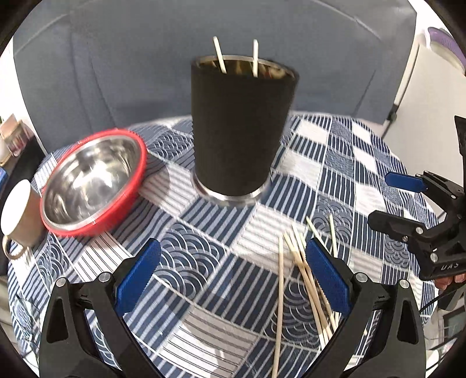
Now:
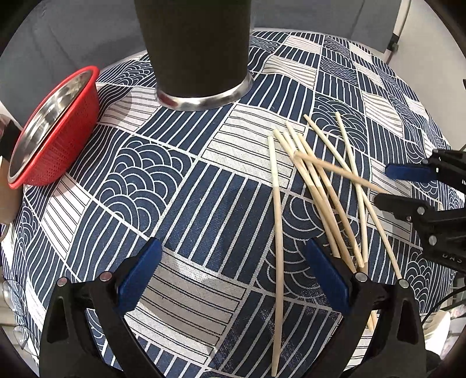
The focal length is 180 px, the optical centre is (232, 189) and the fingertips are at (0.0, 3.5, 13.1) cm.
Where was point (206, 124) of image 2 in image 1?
[235, 221]
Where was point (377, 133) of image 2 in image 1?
[361, 225]
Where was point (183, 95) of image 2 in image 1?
[218, 191]
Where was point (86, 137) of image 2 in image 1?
[130, 207]
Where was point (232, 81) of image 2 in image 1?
[256, 183]
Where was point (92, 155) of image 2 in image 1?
[137, 225]
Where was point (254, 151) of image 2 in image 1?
[268, 248]
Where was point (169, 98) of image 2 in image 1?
[204, 189]
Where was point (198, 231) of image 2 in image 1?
[229, 300]
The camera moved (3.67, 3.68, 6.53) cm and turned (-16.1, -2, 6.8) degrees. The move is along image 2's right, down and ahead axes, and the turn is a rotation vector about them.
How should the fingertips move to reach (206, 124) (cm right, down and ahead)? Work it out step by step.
In image 1: (235, 221)
Lens distortion: too large to triangulate
Estimated depth ≈ 15.5 cm
Right of the camera ≈ -2.4 cm
Down from the camera ≈ -6.0 cm
Offset = (right, down, depth) − fingertips = (-2.4, -6.0, 15.5) − (0.0, 3.5, 13.1) = (-2.4, -9.5, 2.4) cm
Between the fingers? no
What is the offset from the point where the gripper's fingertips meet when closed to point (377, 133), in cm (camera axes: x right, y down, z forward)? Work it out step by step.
In image 1: (361, 225)
Lens distortion: too large to triangulate
Estimated depth ≈ 15.7 cm
Right of the camera ≈ 17.6 cm
Down from the camera ≈ -6.9 cm
Offset = (right, down, depth) − fingertips = (17.6, -6.9, 15.7) − (0.0, 3.5, 13.1) = (17.6, -10.4, 2.6) cm
Between the fingers? no
